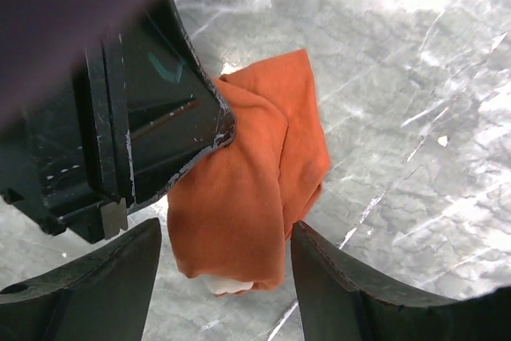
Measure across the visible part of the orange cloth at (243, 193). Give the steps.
True size ≈ 11.9 cm
Endpoints: (211, 274), (302, 50)
Size in pixels = √((302 - 211)² + (274 - 50)²) = 242 px
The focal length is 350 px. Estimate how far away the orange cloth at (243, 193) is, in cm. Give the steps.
Depth = focal length · true size / size in pixels = 350 · 11.9 / 242 = 17.2 cm
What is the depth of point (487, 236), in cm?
18.5
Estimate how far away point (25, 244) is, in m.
0.20
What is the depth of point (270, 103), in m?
0.17
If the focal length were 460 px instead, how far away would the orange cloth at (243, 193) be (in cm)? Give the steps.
Depth = focal length · true size / size in pixels = 460 · 11.9 / 242 = 22.6 cm
